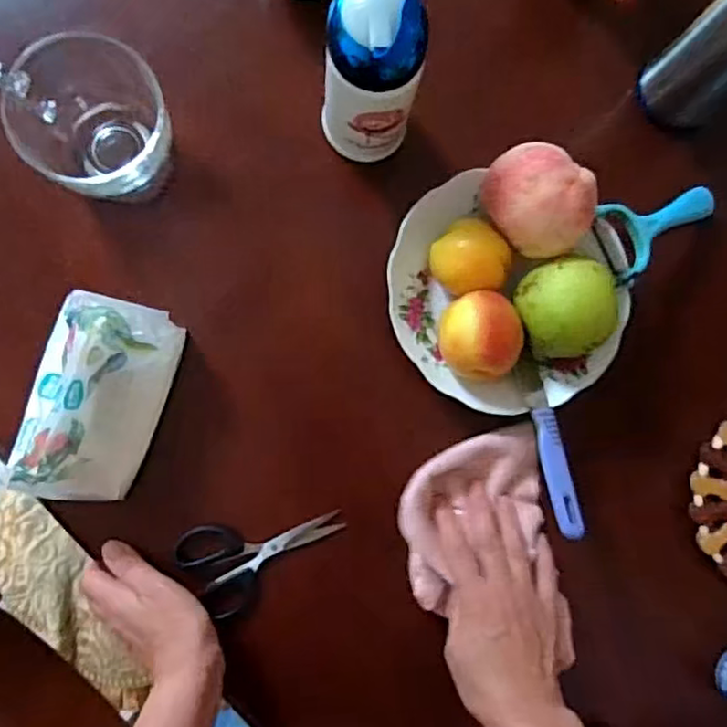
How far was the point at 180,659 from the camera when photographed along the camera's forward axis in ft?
1.523

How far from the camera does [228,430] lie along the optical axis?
54.3cm

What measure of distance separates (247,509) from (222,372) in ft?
0.377

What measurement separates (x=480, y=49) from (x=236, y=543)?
0.549 meters

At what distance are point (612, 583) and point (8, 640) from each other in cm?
64.5

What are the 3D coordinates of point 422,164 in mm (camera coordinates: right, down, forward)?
(54, -173, 565)

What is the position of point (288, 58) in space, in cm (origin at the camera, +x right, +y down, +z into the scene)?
(-6.3, -26.6, 57.7)

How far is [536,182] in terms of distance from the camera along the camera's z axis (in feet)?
1.490

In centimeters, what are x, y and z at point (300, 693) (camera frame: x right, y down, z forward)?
(-4.9, 26.8, 52.4)

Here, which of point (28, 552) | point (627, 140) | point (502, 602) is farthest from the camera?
point (28, 552)

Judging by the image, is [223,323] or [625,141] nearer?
[223,323]

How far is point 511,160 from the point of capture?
0.469 metres

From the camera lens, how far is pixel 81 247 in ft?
1.736

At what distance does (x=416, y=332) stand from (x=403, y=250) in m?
0.066

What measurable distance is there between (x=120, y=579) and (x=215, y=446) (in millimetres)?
122

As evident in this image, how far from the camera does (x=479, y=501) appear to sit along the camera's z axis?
0.531 m

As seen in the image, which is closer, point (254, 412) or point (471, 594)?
point (471, 594)

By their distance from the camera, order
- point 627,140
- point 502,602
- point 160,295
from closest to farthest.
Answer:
point 502,602, point 160,295, point 627,140

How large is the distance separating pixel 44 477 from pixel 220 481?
0.132m

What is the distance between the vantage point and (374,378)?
0.544 metres

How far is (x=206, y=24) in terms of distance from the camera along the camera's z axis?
581mm

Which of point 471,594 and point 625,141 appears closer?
point 471,594

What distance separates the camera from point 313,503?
540 mm
